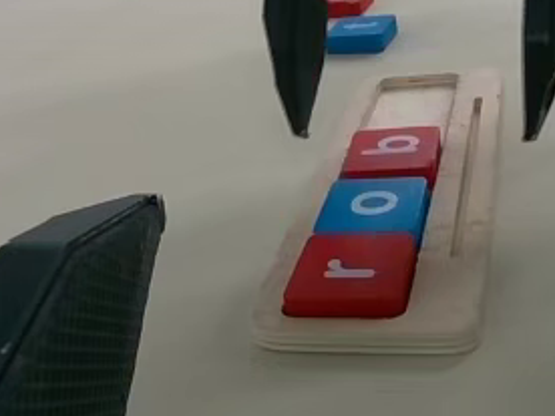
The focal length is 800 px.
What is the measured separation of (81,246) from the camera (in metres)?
0.080

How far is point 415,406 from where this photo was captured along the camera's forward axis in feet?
0.588

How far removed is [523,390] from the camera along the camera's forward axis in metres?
0.175

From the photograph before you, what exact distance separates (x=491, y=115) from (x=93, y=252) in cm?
22.2

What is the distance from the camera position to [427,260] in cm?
21.4

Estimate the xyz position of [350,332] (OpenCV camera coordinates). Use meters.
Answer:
(0.019, 0.031, 0.198)

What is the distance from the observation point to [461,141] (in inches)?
10.46

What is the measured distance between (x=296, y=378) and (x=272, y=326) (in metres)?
0.017

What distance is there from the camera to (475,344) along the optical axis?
19.0 centimetres

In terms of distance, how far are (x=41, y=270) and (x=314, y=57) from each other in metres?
0.201

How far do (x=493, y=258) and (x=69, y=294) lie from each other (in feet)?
0.541

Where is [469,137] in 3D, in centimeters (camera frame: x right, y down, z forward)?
(6.7, -2.4, 26.9)

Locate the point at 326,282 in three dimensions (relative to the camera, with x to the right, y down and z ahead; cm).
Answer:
(1.3, 2.0, 20.9)

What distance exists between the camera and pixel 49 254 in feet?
0.252

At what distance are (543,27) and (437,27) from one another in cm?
17.3

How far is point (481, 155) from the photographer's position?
10.02 inches

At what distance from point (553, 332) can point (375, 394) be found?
0.047 meters

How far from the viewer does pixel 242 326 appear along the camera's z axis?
0.715ft
